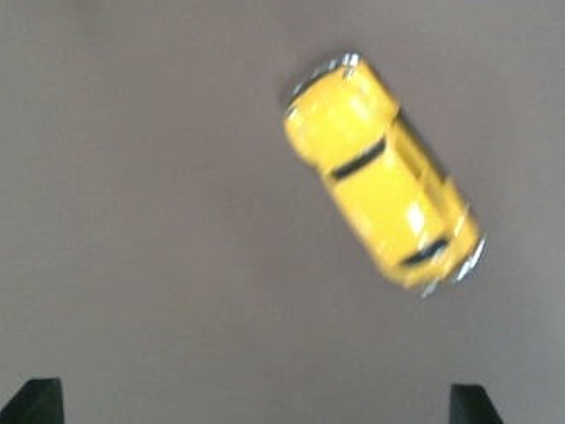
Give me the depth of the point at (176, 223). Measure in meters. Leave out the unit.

0.33

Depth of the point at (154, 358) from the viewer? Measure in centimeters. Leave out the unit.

36

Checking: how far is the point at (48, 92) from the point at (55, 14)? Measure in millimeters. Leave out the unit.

39

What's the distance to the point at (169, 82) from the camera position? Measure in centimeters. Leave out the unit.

31

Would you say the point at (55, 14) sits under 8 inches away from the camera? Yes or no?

no

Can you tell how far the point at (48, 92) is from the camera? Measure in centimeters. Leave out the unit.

33

